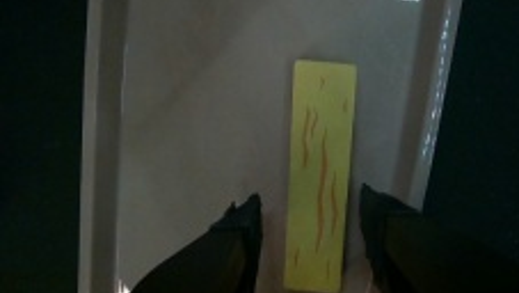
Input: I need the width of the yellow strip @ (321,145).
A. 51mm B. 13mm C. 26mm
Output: C.
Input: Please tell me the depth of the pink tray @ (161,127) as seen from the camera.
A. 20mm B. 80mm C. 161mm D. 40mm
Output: C.
